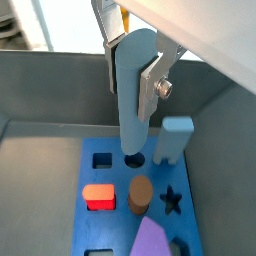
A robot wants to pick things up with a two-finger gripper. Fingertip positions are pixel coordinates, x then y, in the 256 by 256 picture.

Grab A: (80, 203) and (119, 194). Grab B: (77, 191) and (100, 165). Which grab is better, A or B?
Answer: A

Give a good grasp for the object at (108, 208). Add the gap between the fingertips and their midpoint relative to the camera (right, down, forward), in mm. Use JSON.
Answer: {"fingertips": [[90, 218], [110, 181]], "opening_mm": 59, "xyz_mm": [-44, 98, 285]}

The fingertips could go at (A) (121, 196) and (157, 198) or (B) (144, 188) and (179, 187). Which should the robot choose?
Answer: A

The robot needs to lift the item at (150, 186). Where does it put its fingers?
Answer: [[123, 188], [155, 206]]

